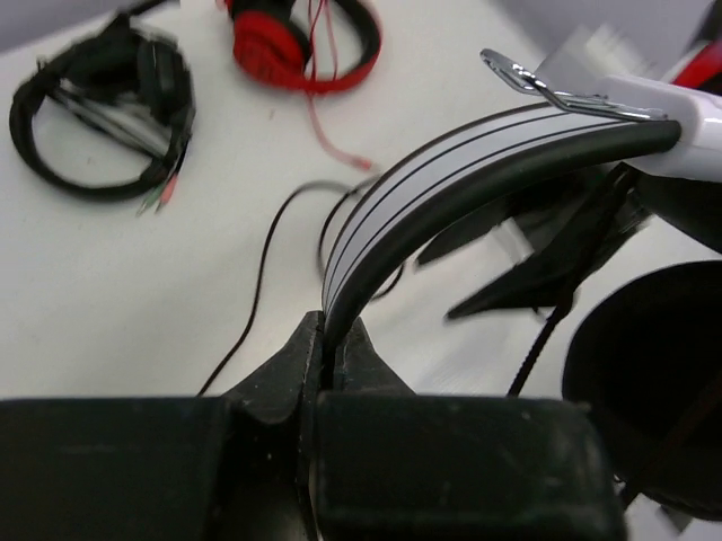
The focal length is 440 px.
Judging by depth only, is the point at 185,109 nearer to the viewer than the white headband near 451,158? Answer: no
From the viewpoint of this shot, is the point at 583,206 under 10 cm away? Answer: no
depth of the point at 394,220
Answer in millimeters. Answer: 98
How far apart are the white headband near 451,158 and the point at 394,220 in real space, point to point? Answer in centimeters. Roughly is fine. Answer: 2
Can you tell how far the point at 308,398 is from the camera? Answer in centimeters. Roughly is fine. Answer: 8
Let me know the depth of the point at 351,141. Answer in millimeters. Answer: 543
